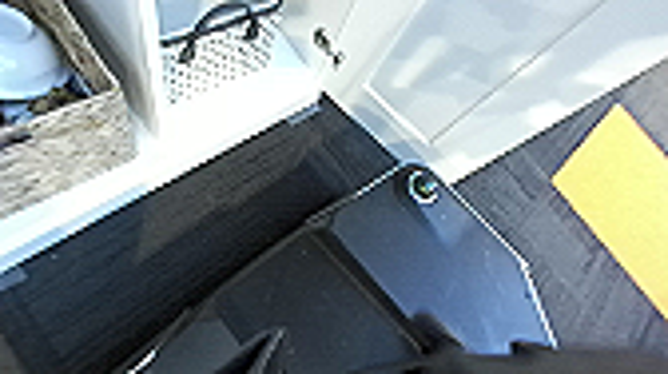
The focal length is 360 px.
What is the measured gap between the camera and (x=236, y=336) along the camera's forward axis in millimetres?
464

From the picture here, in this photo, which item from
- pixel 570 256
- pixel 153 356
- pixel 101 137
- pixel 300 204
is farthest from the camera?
pixel 570 256

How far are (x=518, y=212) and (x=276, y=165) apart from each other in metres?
0.735

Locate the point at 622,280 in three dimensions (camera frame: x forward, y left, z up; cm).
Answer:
(110.0, -90.9, -26.0)

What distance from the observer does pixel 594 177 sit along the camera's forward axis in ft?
3.980

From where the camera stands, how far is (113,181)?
610mm

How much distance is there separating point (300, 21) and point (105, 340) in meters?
0.719

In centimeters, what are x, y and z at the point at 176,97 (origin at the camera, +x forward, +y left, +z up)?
(68.4, 29.2, 19.0)

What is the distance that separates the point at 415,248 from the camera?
0.549m

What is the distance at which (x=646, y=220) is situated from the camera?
47.94 inches

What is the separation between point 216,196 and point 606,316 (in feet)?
3.726

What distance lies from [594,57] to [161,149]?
0.705 meters

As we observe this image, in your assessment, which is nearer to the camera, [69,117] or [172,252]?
[69,117]

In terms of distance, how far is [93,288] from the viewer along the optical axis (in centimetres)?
60.8

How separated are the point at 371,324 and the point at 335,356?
6.8cm

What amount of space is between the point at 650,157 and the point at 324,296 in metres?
1.520

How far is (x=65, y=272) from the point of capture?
602mm

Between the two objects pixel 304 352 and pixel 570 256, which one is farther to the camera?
pixel 570 256

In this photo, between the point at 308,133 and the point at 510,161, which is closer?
the point at 308,133

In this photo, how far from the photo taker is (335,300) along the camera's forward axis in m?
0.515

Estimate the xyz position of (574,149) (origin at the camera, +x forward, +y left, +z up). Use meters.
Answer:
(1.235, -0.853, 0.165)

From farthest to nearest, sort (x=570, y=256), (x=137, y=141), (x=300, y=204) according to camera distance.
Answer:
1. (x=570, y=256)
2. (x=300, y=204)
3. (x=137, y=141)

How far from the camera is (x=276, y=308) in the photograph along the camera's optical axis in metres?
0.493
